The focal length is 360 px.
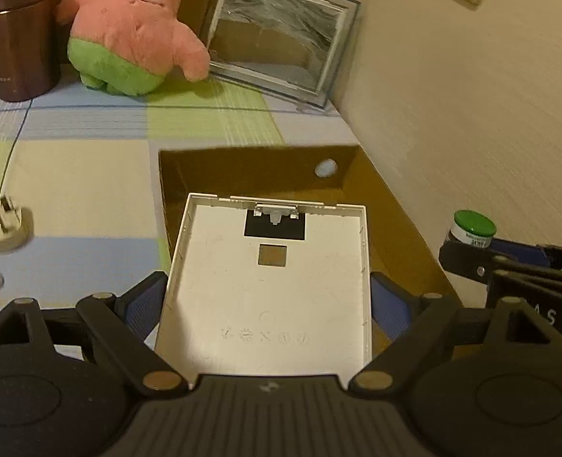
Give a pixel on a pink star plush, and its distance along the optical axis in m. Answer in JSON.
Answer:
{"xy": [133, 26], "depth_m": 0.366}

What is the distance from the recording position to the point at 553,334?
0.070m

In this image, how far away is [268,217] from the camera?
17.1cm

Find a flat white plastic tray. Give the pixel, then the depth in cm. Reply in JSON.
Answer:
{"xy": [271, 283], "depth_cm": 15.4}

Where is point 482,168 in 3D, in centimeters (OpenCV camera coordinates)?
(20.7, -5.6, 32.5)

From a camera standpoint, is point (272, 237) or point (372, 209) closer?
point (272, 237)

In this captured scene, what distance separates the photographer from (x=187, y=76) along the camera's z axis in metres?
0.448

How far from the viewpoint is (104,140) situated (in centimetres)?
38.6

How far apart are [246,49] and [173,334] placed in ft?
1.555

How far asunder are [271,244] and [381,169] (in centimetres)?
35.7

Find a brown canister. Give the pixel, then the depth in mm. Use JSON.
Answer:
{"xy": [19, 26], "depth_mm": 319}

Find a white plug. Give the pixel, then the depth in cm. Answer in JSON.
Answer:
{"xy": [7, 222], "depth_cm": 26.0}

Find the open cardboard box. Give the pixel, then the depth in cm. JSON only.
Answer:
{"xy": [405, 230], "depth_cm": 33.2}

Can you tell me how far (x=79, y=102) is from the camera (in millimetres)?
418

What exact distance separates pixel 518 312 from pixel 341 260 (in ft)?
0.288

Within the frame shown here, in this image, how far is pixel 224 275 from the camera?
155 millimetres

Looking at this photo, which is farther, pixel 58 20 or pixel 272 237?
pixel 58 20

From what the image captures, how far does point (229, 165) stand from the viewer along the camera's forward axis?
34.1 centimetres

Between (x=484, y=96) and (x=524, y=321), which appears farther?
(x=484, y=96)

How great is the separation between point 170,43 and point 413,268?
0.392 m

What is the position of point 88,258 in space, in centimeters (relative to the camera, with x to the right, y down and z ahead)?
(-17.0, 3.1, 28.9)

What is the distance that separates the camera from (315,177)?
15.72 inches
